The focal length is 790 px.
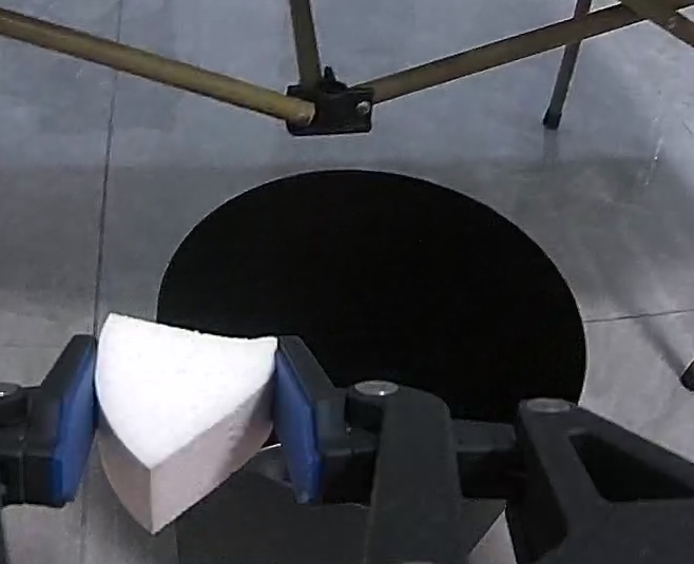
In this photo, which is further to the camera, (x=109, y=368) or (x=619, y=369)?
(x=619, y=369)

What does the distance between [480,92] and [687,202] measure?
0.323 meters

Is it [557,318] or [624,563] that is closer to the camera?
[624,563]

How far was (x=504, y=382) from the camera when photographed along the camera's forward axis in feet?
1.532

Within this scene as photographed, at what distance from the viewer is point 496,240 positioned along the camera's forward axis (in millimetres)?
454

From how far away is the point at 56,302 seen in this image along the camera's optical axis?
70.6cm

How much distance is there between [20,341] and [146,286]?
0.436 feet

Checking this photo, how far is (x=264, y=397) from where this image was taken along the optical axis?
0.136 m

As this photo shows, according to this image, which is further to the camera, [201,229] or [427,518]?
[201,229]

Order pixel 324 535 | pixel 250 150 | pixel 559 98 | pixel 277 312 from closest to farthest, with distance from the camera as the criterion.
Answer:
pixel 324 535 < pixel 277 312 < pixel 250 150 < pixel 559 98

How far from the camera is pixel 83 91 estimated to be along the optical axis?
0.943 meters

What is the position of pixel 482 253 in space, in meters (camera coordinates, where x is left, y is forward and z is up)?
(-0.081, 0.465, 0.015)

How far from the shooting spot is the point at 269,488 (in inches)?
12.83

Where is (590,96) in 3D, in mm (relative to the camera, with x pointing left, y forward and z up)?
(-362, 1092, 256)

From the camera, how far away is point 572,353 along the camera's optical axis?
0.397m

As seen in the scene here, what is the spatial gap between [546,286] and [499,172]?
0.530 meters

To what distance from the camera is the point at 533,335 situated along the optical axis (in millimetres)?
439

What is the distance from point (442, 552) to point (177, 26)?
43.71 inches

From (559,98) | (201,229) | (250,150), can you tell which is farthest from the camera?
(559,98)

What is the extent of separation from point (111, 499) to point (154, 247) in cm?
28.5

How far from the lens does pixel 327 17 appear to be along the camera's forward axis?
1.156 metres

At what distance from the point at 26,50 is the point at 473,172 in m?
0.628

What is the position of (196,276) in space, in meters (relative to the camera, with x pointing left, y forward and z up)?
(0.080, 0.419, 0.002)
